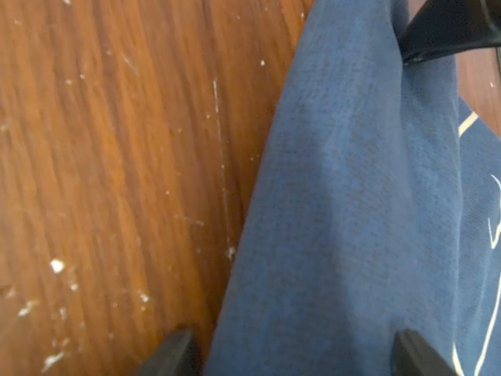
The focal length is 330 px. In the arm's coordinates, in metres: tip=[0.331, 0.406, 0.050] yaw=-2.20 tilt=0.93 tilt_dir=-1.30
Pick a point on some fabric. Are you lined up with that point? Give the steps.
Fabric: at (472, 239)
Going straight down, the gripper lands at: (272, 350)
Gap right in the picture ~ 0.138 m
Gap up in the picture ~ 0.030 m
Picture right, in the arm's axes = (cos(yaw), sin(yaw)) = (cos(-2.20), sin(-2.20)) = (-0.589, -0.808)
Picture up, in the arm's axes = (-sin(yaw), cos(yaw)) = (0.808, -0.589)
Move = gap right * picture right + gap up * picture up = 0.138 * (-0.589, -0.808) + 0.030 * (0.808, -0.589) = (-0.057, -0.129) m
Goal = tip + move = (0.331, 0.406) + (-0.057, -0.129) = (0.274, 0.277) m
Distance to move = sqrt((-0.057)**2 + (-0.129)**2) = 0.141 m
Lined up (within 0.02 m)? 0.141 >= 0.02, so no
